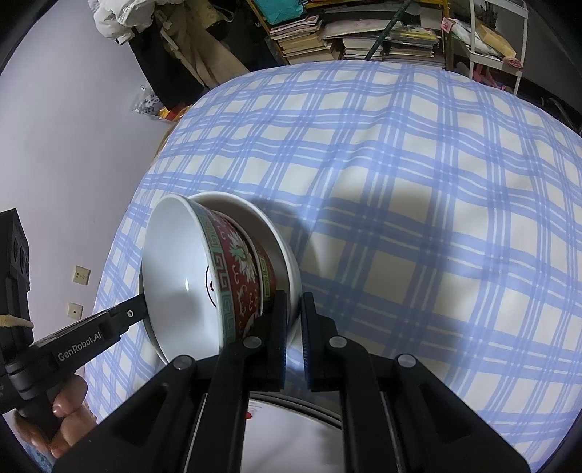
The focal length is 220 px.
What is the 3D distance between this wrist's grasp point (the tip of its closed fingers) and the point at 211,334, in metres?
0.070

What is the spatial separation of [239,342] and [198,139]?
0.295 meters

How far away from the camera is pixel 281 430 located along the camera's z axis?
0.400 ft

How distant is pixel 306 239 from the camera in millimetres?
164

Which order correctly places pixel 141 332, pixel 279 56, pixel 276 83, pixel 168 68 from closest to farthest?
1. pixel 141 332
2. pixel 276 83
3. pixel 168 68
4. pixel 279 56

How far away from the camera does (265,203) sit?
7.57 inches

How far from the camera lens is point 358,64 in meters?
0.220

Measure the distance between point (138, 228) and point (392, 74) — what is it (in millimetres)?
403

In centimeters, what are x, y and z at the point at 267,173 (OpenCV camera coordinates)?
(-2.1, -6.4, 20.5)

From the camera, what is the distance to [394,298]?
0.131 m

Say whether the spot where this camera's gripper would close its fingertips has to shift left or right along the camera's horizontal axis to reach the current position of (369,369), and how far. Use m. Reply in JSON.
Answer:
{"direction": "right", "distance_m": 0.025}

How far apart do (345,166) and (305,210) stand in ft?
0.161

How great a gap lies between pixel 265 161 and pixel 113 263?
326 millimetres

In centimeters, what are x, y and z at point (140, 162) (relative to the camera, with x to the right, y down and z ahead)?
(-75.5, -40.0, 90.2)

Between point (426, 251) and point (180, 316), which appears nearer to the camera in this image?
point (426, 251)

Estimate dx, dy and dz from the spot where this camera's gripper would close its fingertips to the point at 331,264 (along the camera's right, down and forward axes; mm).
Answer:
(27, -21, 21)

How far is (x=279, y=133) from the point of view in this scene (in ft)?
0.725

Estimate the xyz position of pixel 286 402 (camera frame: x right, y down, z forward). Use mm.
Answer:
(-3, 97, 109)

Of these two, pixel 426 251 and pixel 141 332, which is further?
pixel 141 332

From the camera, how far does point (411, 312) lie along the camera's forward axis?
0.124 metres

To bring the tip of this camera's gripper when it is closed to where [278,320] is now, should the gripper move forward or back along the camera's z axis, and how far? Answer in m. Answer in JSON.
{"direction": "back", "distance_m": 0.034}

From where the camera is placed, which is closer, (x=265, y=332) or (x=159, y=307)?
(x=265, y=332)

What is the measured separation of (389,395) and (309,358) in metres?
0.034

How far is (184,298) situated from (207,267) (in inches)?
1.40

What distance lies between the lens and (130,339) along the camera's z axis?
219mm

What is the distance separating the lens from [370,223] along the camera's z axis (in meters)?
0.148

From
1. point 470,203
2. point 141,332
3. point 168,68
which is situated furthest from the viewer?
point 168,68
